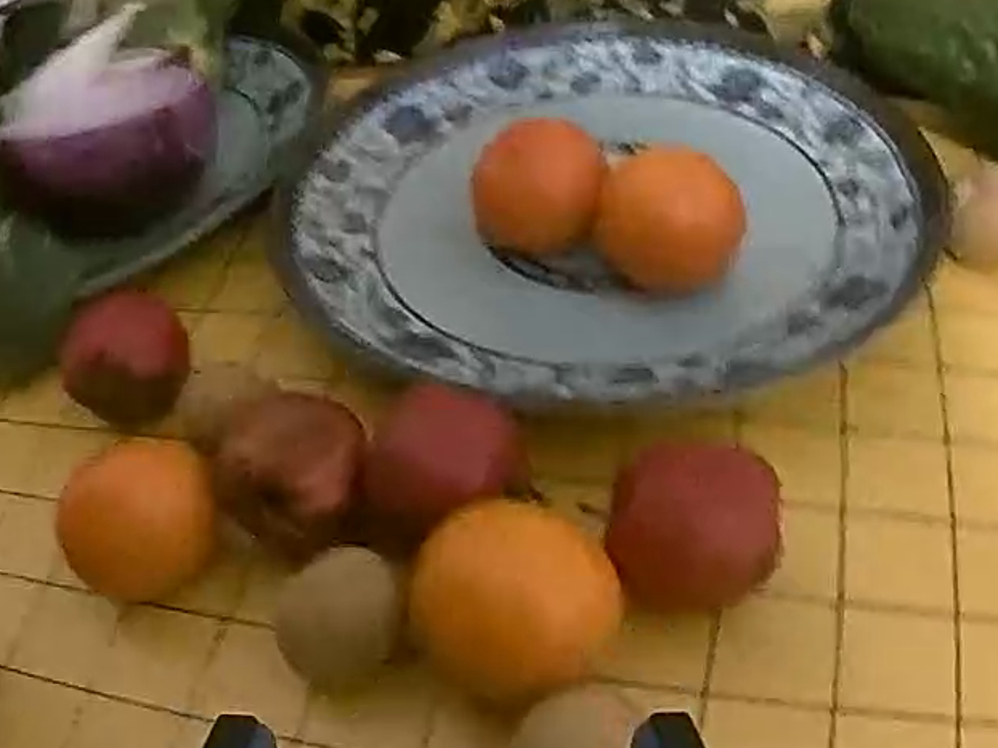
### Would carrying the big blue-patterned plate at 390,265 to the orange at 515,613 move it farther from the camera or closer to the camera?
closer

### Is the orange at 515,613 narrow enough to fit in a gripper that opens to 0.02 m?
No.

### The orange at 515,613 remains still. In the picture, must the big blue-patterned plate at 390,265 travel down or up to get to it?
down

